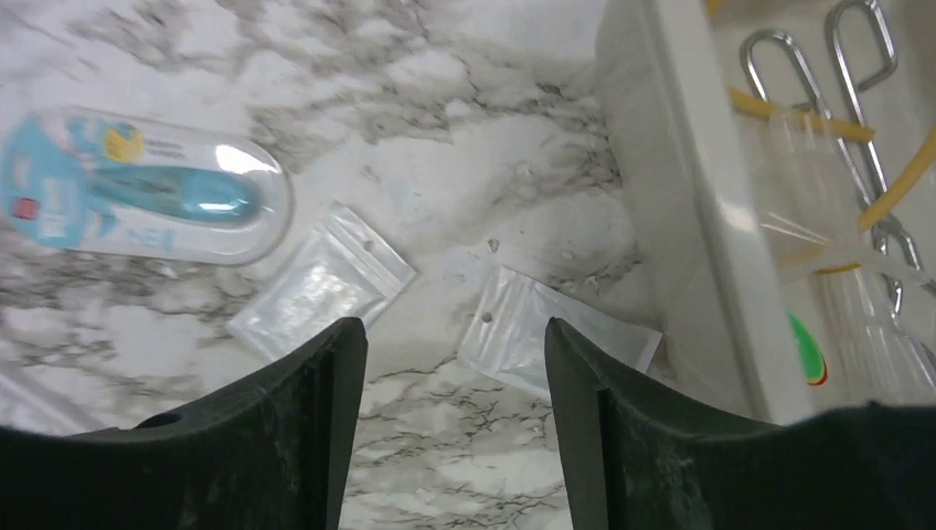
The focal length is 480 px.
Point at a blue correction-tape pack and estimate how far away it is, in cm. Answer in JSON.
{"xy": [121, 184], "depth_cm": 25.3}
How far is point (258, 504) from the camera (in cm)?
7.6
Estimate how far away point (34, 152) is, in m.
0.27
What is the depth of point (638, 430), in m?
0.07
